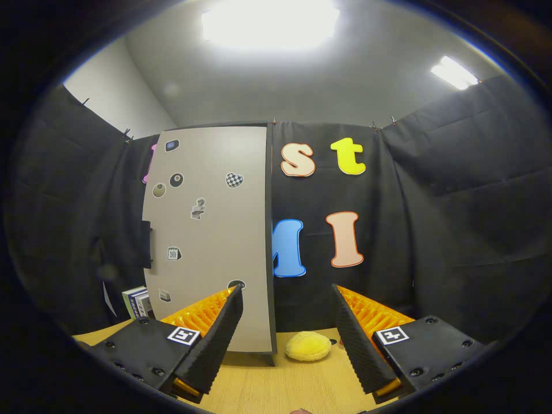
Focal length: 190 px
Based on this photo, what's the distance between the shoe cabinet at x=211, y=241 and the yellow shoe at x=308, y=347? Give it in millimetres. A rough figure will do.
513 millimetres
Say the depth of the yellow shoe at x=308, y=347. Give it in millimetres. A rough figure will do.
458 millimetres
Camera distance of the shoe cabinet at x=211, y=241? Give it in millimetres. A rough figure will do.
463 millimetres
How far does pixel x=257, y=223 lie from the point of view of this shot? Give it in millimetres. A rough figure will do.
468 millimetres
